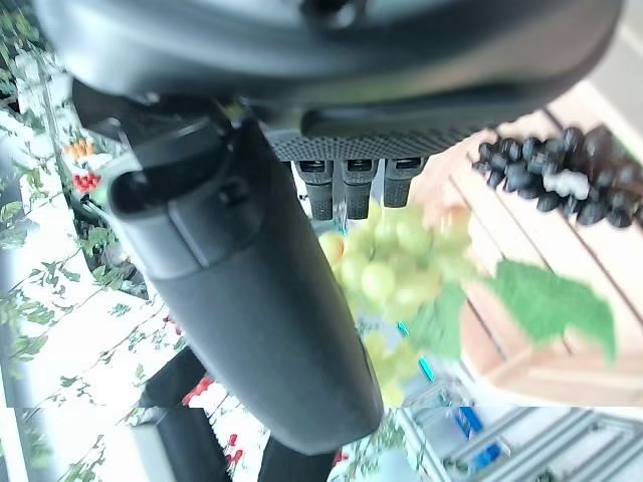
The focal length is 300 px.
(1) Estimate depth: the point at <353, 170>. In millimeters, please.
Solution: 134 millimeters
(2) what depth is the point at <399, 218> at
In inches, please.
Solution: 8.4 inches
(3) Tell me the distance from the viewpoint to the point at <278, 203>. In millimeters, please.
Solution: 62 millimeters
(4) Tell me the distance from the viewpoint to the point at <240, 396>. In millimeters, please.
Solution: 79 millimeters
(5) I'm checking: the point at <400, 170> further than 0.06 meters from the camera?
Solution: yes
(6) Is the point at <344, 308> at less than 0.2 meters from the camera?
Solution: yes
